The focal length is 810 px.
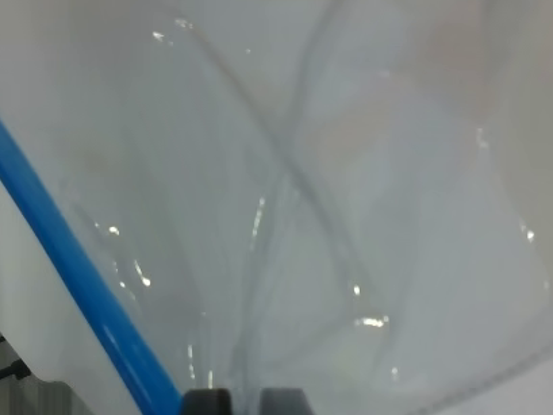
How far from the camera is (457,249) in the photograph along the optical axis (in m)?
0.258

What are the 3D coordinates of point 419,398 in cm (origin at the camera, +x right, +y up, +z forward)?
(4.7, -6.3, 27.3)

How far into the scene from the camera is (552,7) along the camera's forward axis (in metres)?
0.227

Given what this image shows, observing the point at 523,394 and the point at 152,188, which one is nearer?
the point at 523,394

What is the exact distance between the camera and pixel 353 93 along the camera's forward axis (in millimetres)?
282

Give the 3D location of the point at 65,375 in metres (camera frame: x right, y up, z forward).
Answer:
(-0.140, -0.111, 0.528)

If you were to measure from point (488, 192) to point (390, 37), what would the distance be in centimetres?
6.0

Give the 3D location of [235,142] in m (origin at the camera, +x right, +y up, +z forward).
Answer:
(-0.017, 0.026, 0.333)

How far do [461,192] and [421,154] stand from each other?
0.062 ft

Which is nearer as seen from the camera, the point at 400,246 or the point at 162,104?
the point at 400,246

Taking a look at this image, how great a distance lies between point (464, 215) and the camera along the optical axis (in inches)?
10.07

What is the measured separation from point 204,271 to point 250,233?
1.46 inches

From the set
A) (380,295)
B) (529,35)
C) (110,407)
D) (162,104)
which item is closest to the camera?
(529,35)

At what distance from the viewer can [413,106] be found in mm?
266

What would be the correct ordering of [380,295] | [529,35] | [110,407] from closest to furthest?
[529,35] → [380,295] → [110,407]

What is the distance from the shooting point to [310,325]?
0.996 ft

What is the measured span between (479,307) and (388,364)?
0.042 metres

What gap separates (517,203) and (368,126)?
5.9 centimetres

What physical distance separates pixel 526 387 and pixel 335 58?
0.124m

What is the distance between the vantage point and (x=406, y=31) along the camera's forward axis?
0.264 metres

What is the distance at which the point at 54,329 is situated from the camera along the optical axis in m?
0.535

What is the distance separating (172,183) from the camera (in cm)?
37.0

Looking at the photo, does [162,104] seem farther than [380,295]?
Yes
